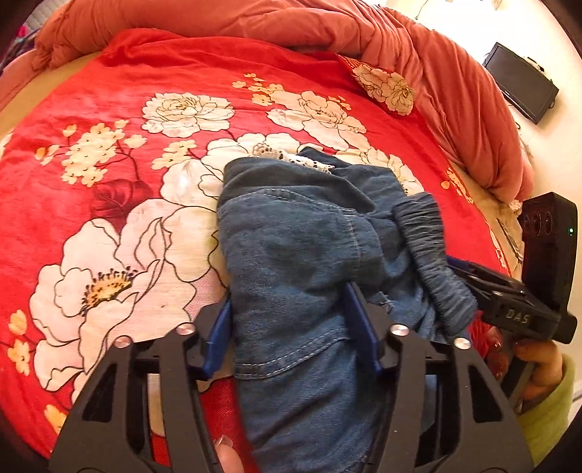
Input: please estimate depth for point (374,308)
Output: 0.092 m
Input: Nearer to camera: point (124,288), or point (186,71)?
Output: point (124,288)
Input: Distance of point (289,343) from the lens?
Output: 0.093 m
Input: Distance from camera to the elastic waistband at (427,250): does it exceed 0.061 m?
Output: yes
